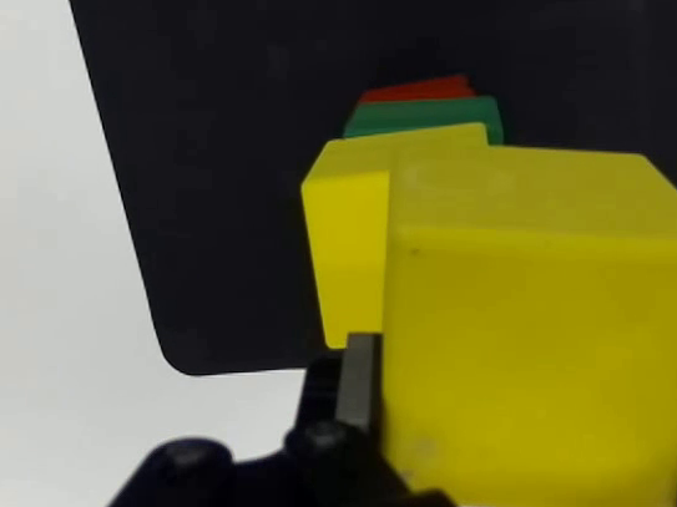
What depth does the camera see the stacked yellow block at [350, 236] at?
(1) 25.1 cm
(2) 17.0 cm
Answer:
1
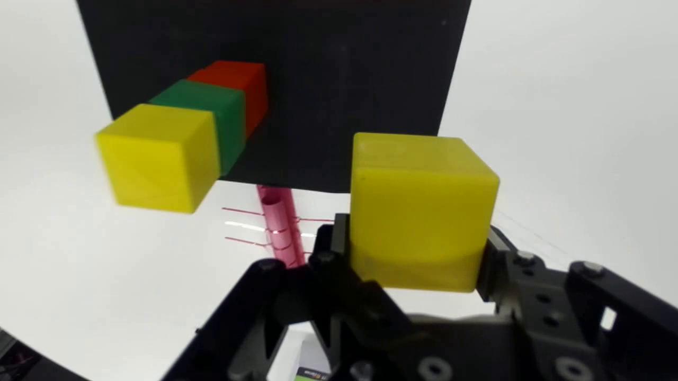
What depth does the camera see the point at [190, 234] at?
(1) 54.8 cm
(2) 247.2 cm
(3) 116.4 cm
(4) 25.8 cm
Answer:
1
